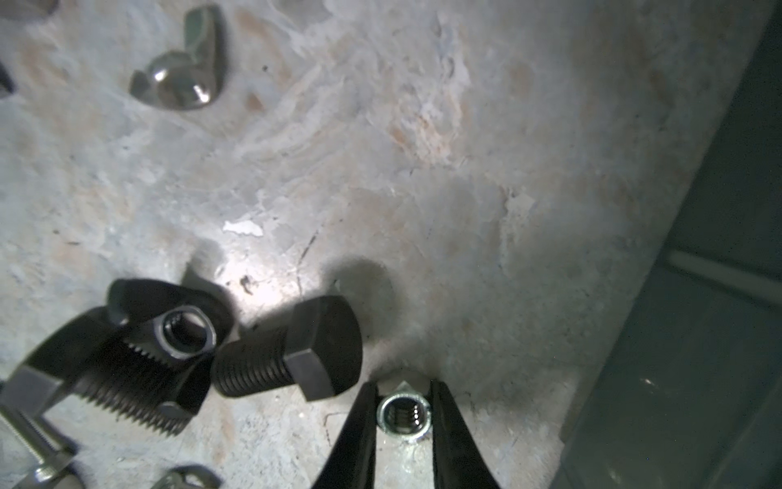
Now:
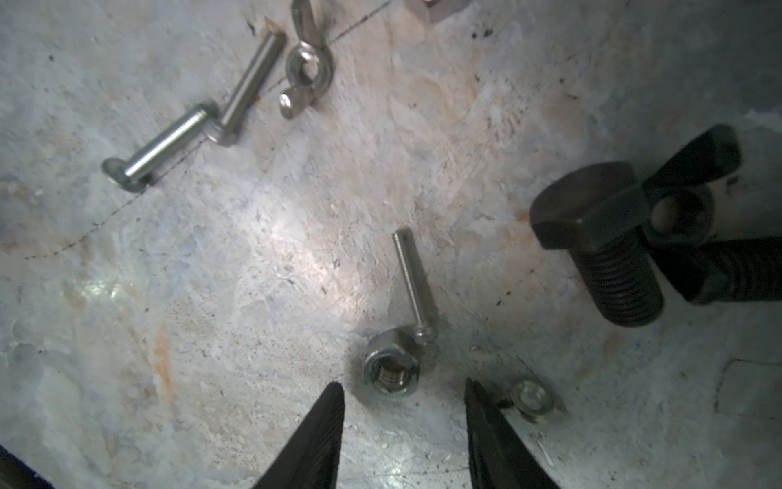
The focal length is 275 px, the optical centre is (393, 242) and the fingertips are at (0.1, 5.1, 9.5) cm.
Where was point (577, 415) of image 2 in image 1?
[234, 487]
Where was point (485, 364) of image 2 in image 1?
[136, 470]
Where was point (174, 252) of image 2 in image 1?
out of view
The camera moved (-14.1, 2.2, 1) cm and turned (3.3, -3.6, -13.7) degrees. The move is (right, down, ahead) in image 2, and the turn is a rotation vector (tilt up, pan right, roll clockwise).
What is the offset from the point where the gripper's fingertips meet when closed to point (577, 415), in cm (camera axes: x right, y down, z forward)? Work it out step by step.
Same point in image 1: (234, 487)
Lens distortion: small
Without the rotation = (234, 487) rotated by (-3.3, 3.6, 13.7) degrees = (194, 462)
Disparity in x = 194 - 577 = -383 px
Pixels from centre = 194 - 393 = -199 px
Depth = (focal length · move right - pixels from centre · move ahead) / disparity = (275 · (-14.1) - (-199) · 1) / (-383) = (-3877.5 - (-199)) / (-383) = -3678.5 / (-383) = 9.6 cm
Right of the camera ≈ 6.4 cm
Down from the camera ≈ 5.7 cm
From the fingertips = (right, down, depth) - fingertips = (6.4, 5.7, 9.6) - (0.1, 5.1, 9.5) = (6.3, 0.6, 0.1) cm
Would the fingertips close on that exact spot? no
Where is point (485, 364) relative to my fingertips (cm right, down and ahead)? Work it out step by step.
Same point in image 1: (136, 470)
Lens distortion: small
Without the rotation = (136, 470) rotated by (-3.3, 3.6, 13.7) degrees = (110, 417)
Disparity in x = 110 - 485 = -375 px
Pixels from centre = 110 - 393 = -283 px
Depth = (focal length · move right - pixels from centre · move ahead) / disparity = (275 · (-14.1) - (-283) · 1) / (-375) = (-3877.5 - (-283)) / (-375) = -3594.5 / (-375) = 9.6 cm
Right of the camera ≈ 3.2 cm
Down from the camera ≈ 4.0 cm
From the fingertips = (right, down, depth) - fingertips = (3.2, 4.0, 9.6) - (0.1, 5.1, 9.5) = (3.1, -1.1, 0.1) cm
Would the fingertips close on that exact spot? maybe
